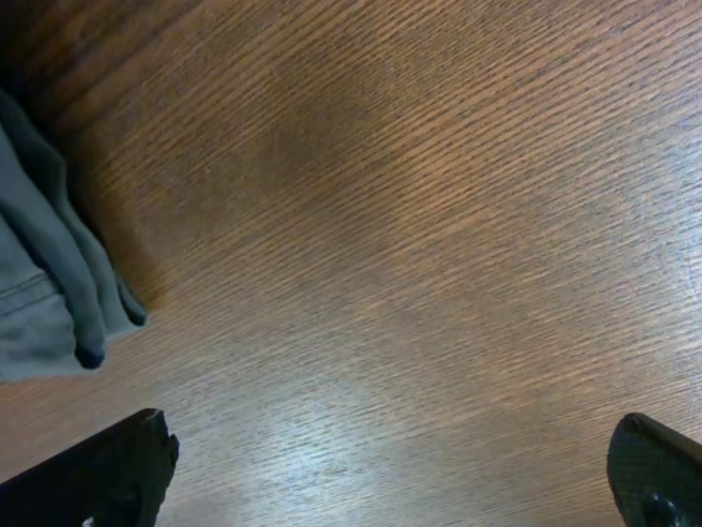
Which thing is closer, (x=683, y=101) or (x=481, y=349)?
(x=683, y=101)

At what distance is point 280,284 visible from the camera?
19.7 centimetres

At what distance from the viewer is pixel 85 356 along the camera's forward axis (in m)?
0.223

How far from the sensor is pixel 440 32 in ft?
0.476

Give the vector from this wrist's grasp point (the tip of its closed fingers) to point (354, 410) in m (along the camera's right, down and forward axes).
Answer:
(-0.006, 0.031, 0.117)

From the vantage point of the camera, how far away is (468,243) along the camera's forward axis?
16.8cm

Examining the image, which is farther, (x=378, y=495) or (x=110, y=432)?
(x=378, y=495)

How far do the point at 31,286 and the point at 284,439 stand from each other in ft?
0.420

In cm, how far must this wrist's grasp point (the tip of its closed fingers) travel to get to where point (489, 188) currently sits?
9.6

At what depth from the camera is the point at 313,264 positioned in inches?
7.45

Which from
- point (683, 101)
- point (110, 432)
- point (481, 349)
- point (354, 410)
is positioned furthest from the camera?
point (354, 410)

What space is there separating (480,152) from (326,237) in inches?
2.56

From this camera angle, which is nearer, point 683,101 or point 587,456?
point 683,101

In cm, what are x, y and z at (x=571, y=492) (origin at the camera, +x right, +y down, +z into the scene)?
(9.5, 9.9, 19.7)

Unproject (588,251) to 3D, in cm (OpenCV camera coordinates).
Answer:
(8.2, -0.4, 15.7)

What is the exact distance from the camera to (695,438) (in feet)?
0.564

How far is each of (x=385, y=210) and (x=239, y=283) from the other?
0.235 feet

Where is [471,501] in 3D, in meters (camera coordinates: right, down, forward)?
(0.056, 0.110, 0.214)

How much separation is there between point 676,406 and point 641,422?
11.4 centimetres

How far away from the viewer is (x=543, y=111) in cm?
14.5

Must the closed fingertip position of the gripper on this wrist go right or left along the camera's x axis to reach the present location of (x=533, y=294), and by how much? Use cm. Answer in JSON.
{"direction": "right", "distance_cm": 5.9}

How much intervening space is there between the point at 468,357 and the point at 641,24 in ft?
0.415

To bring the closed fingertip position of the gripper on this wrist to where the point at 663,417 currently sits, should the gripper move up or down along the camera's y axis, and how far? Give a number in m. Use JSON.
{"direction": "down", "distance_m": 0.025}

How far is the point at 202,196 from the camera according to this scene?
19.1 cm

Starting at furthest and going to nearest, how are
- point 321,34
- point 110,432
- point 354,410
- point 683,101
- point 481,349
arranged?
point 354,410
point 481,349
point 321,34
point 683,101
point 110,432

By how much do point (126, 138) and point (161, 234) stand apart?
40 mm

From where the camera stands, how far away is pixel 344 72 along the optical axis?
0.519 feet
